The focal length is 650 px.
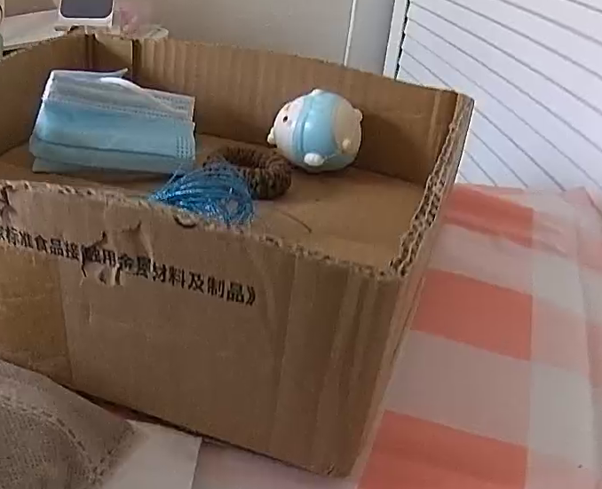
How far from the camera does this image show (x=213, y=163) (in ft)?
1.13

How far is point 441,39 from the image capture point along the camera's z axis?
0.80 meters

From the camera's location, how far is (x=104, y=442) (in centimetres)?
18.8

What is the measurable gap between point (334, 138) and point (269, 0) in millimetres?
690

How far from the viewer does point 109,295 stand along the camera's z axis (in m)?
0.19

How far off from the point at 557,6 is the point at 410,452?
18.07 inches

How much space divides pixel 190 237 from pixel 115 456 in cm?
7.4

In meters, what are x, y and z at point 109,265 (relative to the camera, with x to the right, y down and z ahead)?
(-0.054, 0.005, 0.183)

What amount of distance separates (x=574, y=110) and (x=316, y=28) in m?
0.58

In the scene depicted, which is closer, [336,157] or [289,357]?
[289,357]

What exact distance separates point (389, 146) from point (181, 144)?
0.13 metres

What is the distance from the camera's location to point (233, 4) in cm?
96.5

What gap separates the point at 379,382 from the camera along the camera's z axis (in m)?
0.18

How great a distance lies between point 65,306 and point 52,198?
3.7cm

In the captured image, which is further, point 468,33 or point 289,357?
point 468,33

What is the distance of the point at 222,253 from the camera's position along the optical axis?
170 mm

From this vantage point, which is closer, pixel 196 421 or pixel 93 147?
pixel 196 421

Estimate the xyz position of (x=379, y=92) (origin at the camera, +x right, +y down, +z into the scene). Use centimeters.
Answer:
(4.8, -9.1, 38.7)

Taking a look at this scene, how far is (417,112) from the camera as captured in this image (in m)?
0.39

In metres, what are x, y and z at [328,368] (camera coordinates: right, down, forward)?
(0.008, 0.033, 0.176)

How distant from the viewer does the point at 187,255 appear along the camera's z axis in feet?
0.57

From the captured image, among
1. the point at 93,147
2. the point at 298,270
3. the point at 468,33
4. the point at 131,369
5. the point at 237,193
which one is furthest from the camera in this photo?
the point at 468,33

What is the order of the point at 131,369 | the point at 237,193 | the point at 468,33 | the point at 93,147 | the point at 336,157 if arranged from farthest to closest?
the point at 468,33, the point at 336,157, the point at 93,147, the point at 237,193, the point at 131,369
